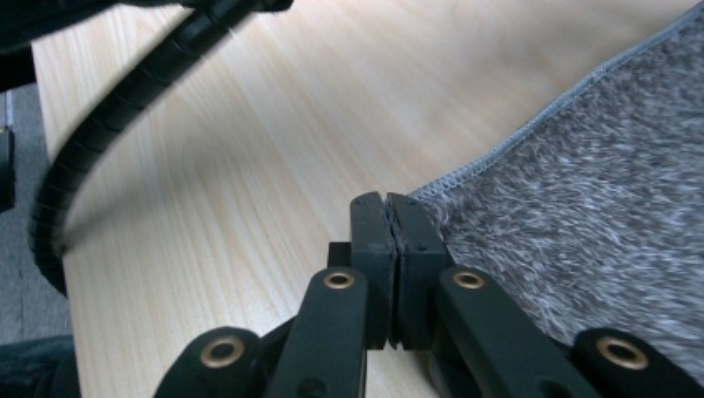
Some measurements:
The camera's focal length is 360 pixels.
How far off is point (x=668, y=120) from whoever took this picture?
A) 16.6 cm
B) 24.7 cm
A)

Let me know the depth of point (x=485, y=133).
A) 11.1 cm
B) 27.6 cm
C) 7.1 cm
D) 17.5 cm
D)

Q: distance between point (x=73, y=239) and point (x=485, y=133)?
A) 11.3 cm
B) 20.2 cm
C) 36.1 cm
B)

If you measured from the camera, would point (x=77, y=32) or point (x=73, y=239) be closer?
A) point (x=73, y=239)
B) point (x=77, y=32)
A)

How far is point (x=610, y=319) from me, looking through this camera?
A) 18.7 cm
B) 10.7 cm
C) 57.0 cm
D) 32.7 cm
B)

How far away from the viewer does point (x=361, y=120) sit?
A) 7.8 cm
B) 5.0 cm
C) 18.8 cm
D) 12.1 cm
C)

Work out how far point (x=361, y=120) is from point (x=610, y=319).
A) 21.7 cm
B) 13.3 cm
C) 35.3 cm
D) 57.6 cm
B)

